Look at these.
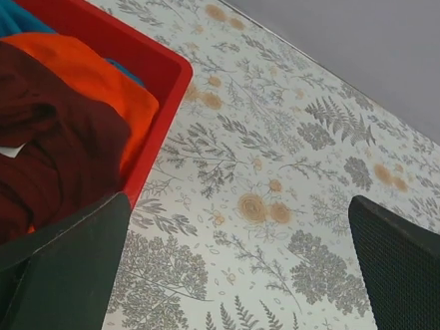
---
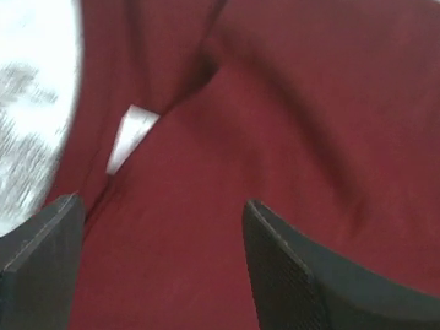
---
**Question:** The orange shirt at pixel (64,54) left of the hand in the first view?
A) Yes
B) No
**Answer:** A

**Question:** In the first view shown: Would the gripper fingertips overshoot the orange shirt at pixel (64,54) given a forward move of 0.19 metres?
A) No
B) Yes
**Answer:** A

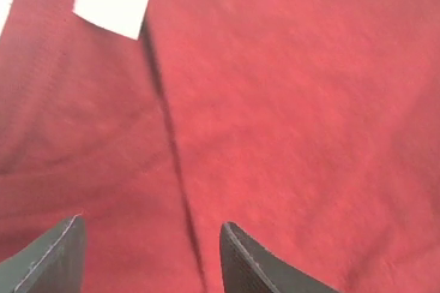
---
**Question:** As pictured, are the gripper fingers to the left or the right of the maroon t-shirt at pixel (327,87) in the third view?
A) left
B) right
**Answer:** A

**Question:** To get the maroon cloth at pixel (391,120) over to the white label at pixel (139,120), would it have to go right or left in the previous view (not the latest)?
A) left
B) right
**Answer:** A

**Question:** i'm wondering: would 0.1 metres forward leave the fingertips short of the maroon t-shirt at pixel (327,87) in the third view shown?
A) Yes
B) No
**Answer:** B

